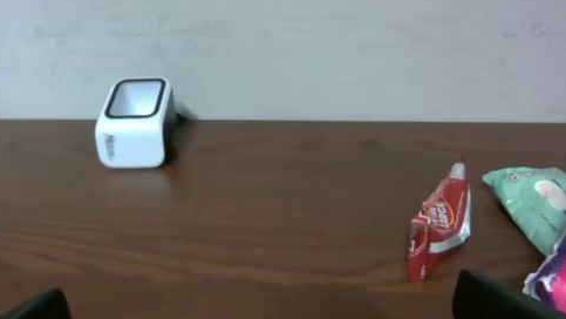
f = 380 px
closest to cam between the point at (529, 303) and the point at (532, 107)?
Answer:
The point at (529, 303)
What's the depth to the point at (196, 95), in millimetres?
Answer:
599 mm
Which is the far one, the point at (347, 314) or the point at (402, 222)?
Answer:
The point at (402, 222)
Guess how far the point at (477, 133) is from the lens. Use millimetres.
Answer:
575 mm
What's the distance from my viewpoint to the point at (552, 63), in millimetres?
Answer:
559 mm
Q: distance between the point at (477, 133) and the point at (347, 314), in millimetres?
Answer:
397 mm
